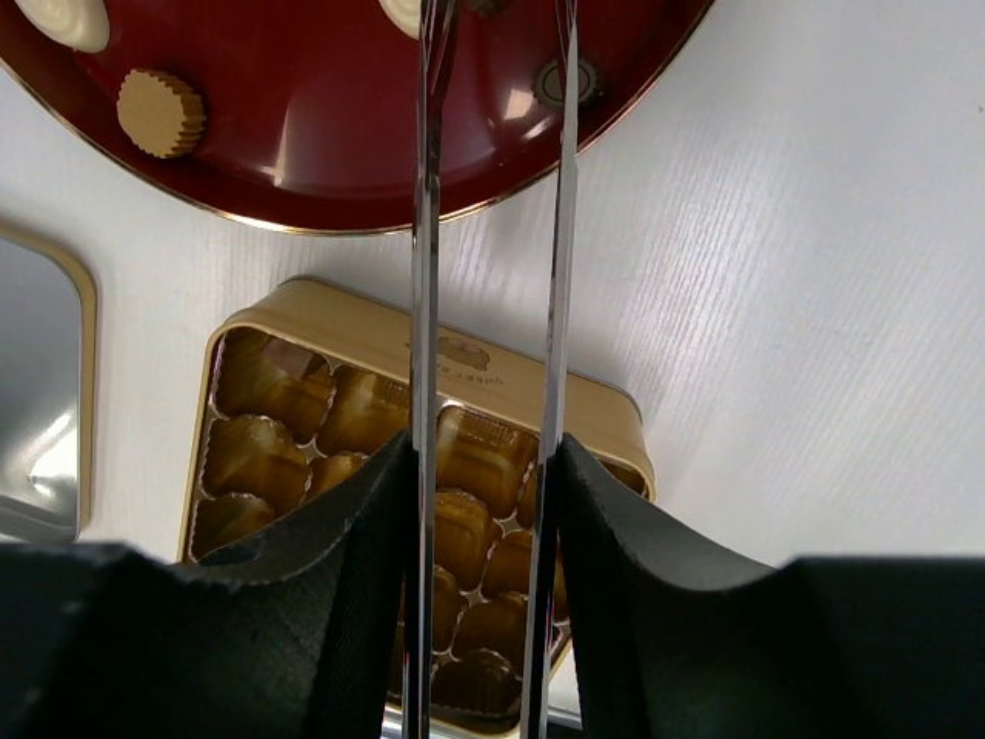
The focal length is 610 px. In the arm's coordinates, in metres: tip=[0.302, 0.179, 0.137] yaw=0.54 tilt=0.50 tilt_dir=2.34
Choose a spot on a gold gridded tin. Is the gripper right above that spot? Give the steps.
Gold gridded tin: pixel (305, 393)
Where the gripper would land: (523, 302)
Error right in the picture: about -0.088 m
Error up in the picture: about -0.031 m
Picture right, in the arm's axes = (cos(yaw), sin(yaw)) = (cos(0.54), sin(0.54)) = (0.858, 0.514)
Picture up, in the arm's axes = (-sin(yaw), cos(yaw)) = (-0.514, 0.858)
Move = error right * picture right + error up * picture up = -0.088 * (0.858, 0.514) + (-0.031) * (-0.514, 0.858) = (-0.060, -0.072) m
New position = tip + move = (0.302, 0.179) + (-0.060, -0.072) = (0.242, 0.107) m
Length of the move = sqrt((-0.060)^2 + (-0.072)^2) = 0.094 m
Lined up (within 0.02 m)? 0.094 >= 0.02, so no
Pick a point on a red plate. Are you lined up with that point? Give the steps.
Red plate: pixel (305, 83)
Where the gripper would land: (523, 302)
Error right in the picture: about -0.087 m
Error up in the picture: about 0.087 m
Picture right, in the arm's axes = (cos(yaw), sin(yaw)) = (cos(0.54), sin(0.54)) = (0.858, 0.514)
Picture up, in the arm's axes = (-sin(yaw), cos(yaw)) = (-0.514, 0.858)
Move = error right * picture right + error up * picture up = -0.087 * (0.858, 0.514) + 0.087 * (-0.514, 0.858) = (-0.119, 0.030) m
New position = tip + move = (0.302, 0.179) + (-0.119, 0.030) = (0.183, 0.209) m
Length of the move = sqrt((-0.119)^2 + 0.030^2) = 0.123 m
Lined up (within 0.02 m)? 0.123 >= 0.02, so no
